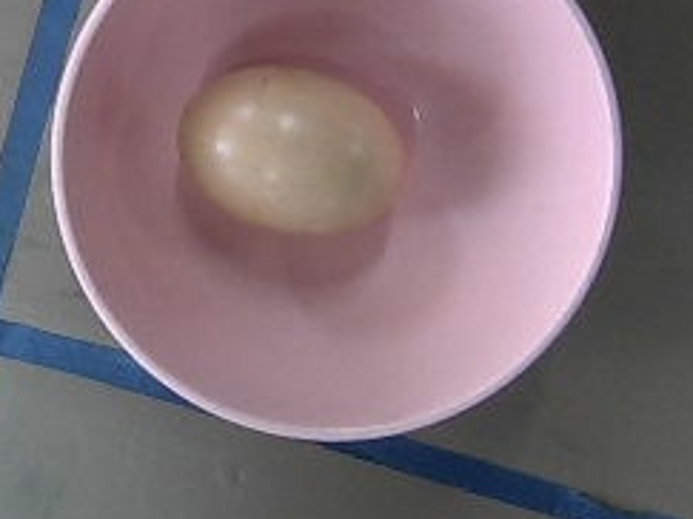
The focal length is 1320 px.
The breadth of the egg at (x=286, y=144) is about 5.8 cm.
The egg at (x=286, y=144) is at a depth of 33.3 cm.
